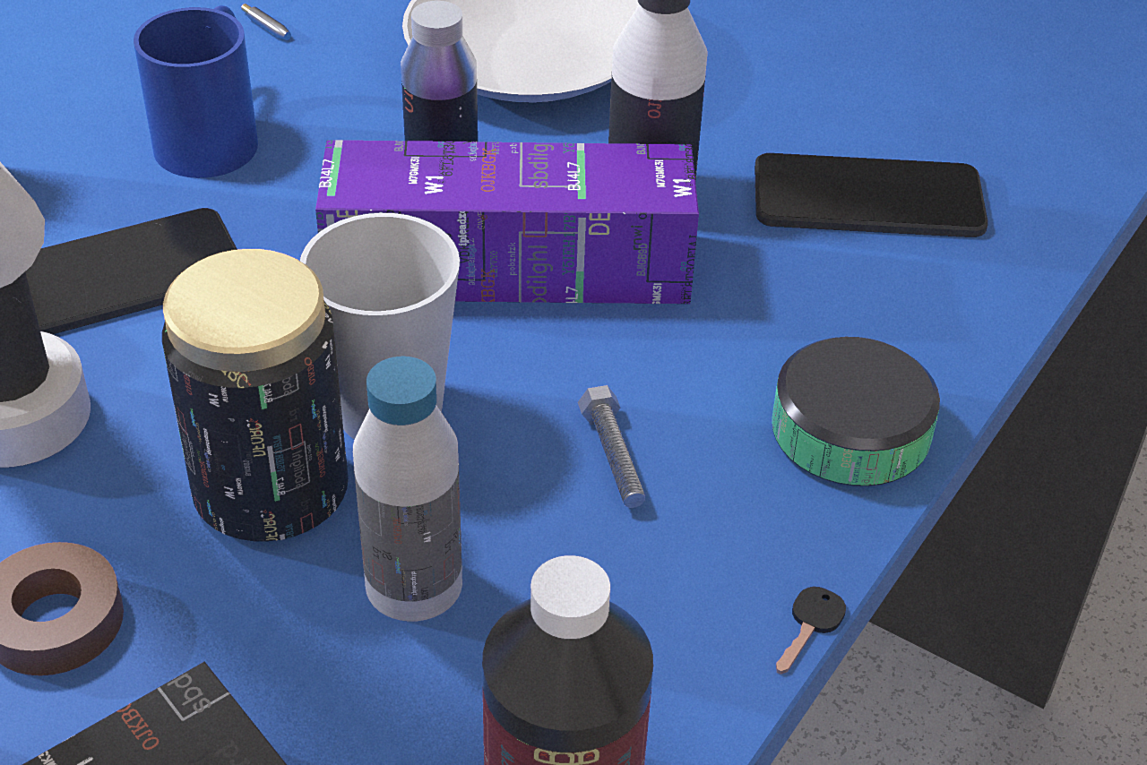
Tell me the distance from the viewpoint to the bowl at x=539, y=45. Give it in metres.
=> I'd estimate 1.176 m.
is the cup at x=384, y=280 more distant from the lens than the jar at x=256, y=393
Answer yes or no.
=> yes
please estimate depth for the mug at x=197, y=96
Give it in metres.
=> 1.025 m.
distance from camera to point x=900, y=567? Give it in metres.
=> Point x=900, y=567 sits about 0.875 m away.
Say which is nearer to the lens: point x=221, y=376 or point x=1011, y=679.
=> Point x=221, y=376 is in front.
Find the distance between point x=599, y=693 and the camera. Give it in metres.
=> 0.654 m or so.
